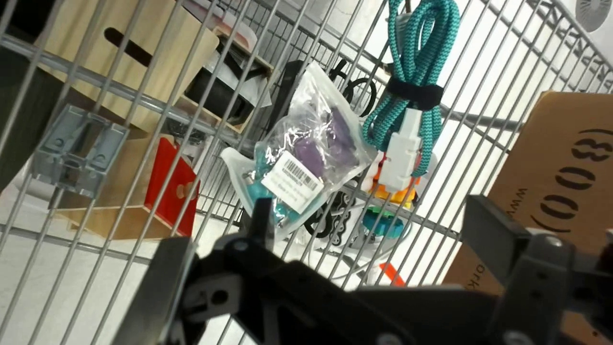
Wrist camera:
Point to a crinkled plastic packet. (x=311, y=151)
